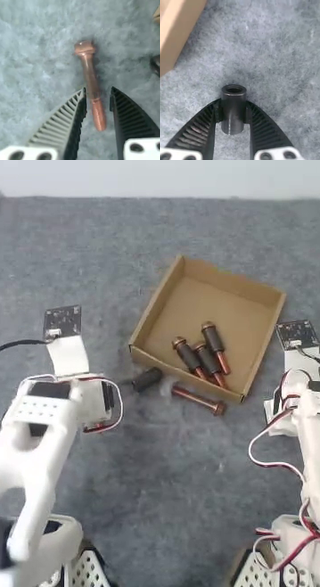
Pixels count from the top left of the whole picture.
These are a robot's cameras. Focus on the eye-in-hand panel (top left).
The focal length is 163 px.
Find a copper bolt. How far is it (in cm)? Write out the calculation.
Location: (91, 82)
Endpoints: (83, 41), (97, 128)
Size in pixels = √((97 − 83)² + (128 − 41)²) = 88 px
Physical size ≈ 6.9 cm
Depth = focal length × physical size / size in pixels = 163 × 6.9 / 88 = 12.8 cm
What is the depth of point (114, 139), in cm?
13.9
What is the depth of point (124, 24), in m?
0.12
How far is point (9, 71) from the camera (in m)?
0.13
